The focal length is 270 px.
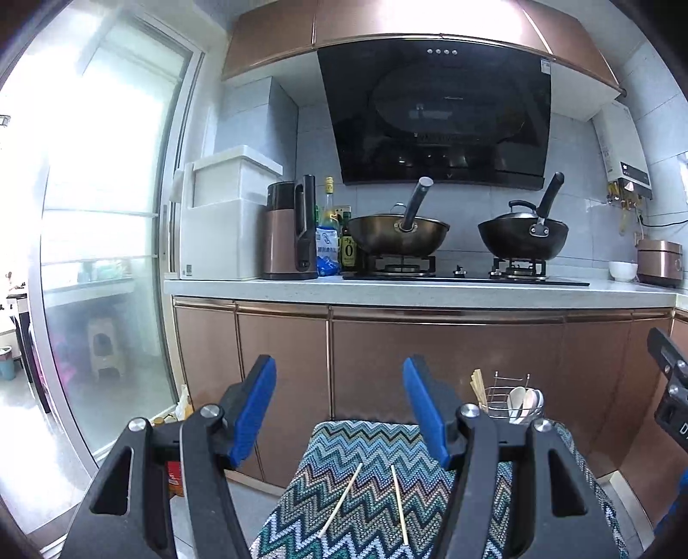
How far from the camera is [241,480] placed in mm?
775

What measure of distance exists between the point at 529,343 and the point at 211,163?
949 mm

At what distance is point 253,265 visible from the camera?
679 mm

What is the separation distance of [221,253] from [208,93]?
82.8cm

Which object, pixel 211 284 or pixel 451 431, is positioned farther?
pixel 211 284

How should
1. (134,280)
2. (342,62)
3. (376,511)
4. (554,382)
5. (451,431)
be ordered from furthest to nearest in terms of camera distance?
(134,280)
(342,62)
(554,382)
(376,511)
(451,431)

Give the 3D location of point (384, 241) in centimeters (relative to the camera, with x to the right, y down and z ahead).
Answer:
(12.5, -13.9, 74.1)

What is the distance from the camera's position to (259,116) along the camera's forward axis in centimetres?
83.7

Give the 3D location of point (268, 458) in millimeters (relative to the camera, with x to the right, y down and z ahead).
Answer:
(-233, 547, 709)

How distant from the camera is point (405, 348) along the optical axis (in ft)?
1.817

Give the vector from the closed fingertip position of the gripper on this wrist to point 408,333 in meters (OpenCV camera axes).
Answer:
(0.144, 0.060, 0.417)

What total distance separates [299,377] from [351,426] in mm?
179

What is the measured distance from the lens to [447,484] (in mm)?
354

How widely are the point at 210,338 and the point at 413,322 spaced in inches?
22.04

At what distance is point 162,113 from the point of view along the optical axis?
731 mm

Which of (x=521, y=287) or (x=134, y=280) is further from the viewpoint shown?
(x=134, y=280)

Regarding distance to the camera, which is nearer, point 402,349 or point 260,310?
point 402,349

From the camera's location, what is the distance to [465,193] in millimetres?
986

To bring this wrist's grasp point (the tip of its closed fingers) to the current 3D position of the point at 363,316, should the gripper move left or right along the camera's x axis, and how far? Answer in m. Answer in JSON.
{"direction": "right", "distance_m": 0.048}

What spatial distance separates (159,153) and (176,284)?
59.6 cm

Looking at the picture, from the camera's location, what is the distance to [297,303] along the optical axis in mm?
604

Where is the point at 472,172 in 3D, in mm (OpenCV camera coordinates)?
(535, -477, 903)

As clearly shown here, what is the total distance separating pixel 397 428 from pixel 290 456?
0.366m

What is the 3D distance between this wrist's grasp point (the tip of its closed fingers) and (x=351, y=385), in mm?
508

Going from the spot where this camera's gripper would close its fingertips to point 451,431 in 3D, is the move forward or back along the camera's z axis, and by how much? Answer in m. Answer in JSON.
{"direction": "back", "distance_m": 0.062}

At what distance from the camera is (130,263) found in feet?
2.458

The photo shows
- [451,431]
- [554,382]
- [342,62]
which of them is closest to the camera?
[451,431]
